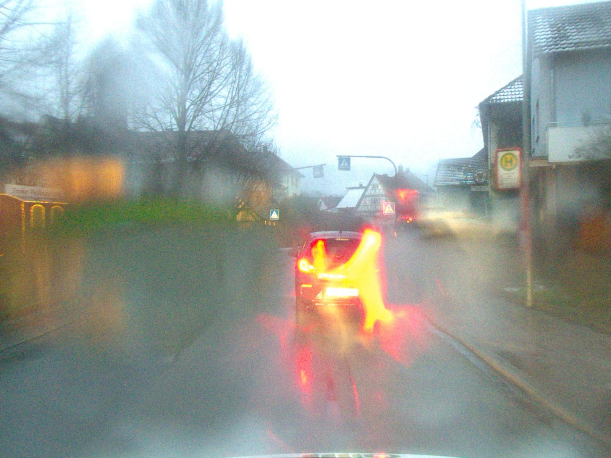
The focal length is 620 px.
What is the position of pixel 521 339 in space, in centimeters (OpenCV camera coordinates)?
(296, 145, 841)

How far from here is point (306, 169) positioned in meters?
50.5

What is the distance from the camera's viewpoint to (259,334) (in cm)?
907

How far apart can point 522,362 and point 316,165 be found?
42.0 metres

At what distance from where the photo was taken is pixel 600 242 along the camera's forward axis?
17800mm

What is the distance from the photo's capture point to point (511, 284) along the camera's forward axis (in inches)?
542

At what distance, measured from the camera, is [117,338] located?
8.56m

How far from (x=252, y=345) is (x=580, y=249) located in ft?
44.7

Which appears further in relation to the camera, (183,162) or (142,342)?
(183,162)

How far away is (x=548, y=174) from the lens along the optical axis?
64.6ft

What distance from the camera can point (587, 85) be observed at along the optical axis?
63.8 feet

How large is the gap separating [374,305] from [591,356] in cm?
370

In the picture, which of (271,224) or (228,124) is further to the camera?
(271,224)

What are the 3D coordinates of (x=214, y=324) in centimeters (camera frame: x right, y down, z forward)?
(-147, 146, 993)

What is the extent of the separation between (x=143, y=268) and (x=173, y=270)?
358 cm

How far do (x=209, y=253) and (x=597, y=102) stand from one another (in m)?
15.1

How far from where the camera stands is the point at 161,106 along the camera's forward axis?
85.9 feet

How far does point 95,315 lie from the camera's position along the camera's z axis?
1111 cm

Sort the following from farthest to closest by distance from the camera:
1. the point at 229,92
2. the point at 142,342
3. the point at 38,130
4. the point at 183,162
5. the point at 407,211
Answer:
the point at 407,211 > the point at 183,162 > the point at 229,92 > the point at 38,130 > the point at 142,342

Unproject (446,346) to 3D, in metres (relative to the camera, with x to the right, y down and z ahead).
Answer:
(1.88, 1.50, 8.23)

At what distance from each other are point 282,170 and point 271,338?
3332 cm

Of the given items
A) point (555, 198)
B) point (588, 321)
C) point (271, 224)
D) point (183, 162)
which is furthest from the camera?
point (271, 224)

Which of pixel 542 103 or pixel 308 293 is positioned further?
pixel 542 103
